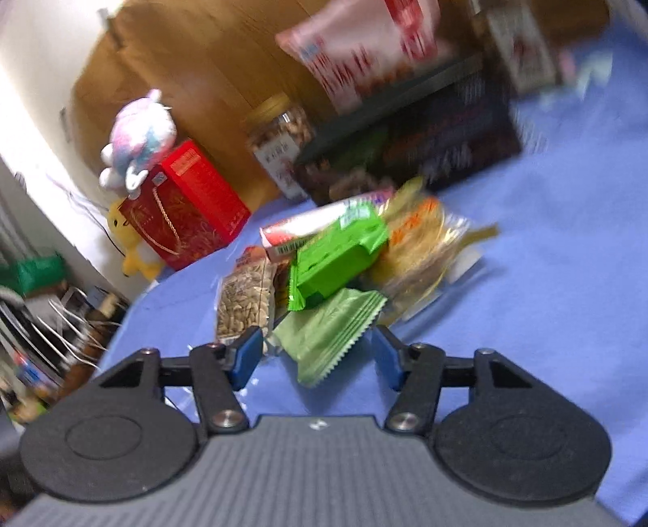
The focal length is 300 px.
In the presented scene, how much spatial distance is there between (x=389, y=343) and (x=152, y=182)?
0.49 m

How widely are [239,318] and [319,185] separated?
0.446 feet

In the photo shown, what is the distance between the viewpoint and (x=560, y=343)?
9.8cm

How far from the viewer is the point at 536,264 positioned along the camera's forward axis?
13.2 cm

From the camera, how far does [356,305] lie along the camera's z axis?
16.3 cm

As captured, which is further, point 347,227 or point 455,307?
point 347,227

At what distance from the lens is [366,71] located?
31.5cm

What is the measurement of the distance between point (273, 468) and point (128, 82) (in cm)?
68.2

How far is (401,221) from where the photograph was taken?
19.1 centimetres

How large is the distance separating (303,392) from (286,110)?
365mm

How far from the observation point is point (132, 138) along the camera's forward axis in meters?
0.40

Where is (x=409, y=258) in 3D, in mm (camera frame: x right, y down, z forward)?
(54, 0, 167)

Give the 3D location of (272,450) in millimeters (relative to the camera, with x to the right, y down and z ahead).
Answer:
(-7, 33, 44)

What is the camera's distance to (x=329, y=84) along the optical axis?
1.182 feet

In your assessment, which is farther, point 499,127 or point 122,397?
point 499,127

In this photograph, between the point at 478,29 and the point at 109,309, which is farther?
the point at 109,309

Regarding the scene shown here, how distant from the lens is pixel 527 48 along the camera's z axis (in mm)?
210

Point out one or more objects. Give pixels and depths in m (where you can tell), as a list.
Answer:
- pale green packet (332, 336): 0.161 m
- yellow clear packet (421, 251)
